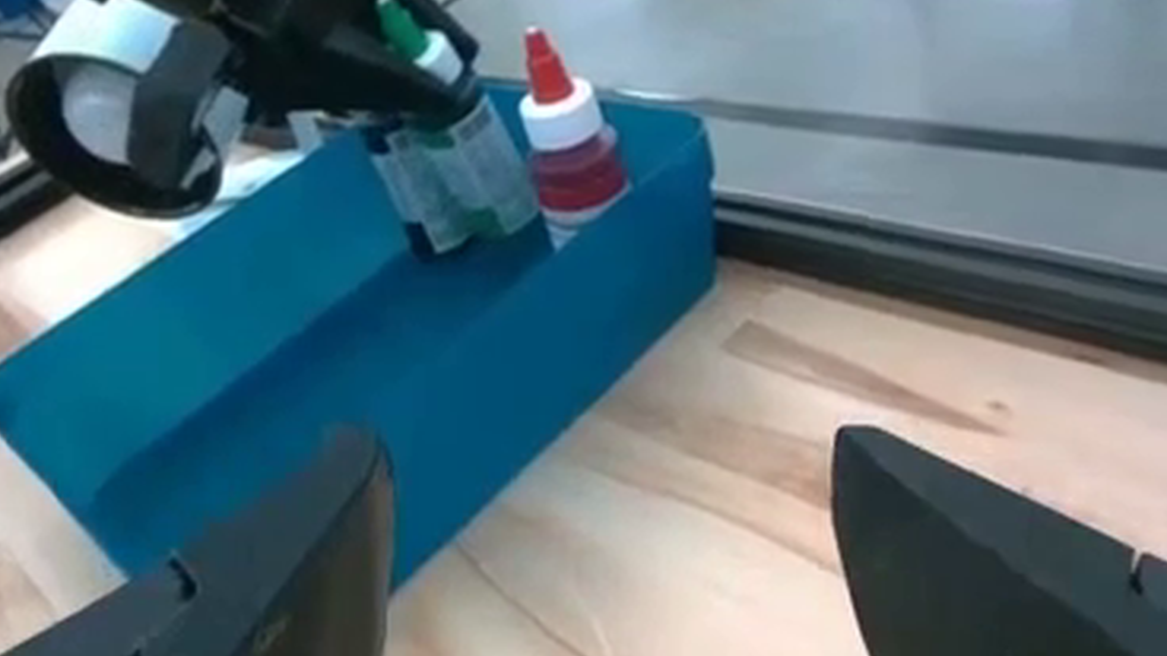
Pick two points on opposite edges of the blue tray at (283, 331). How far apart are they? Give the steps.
Real size ~ 28.2 cm
Edges: (100, 539), (704, 136)
Apparent size = sqrt((704 - 100)**2 + (539 - 136)**2) = 726 px
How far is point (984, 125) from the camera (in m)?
2.047
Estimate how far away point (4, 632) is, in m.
0.378
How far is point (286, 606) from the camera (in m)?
0.071
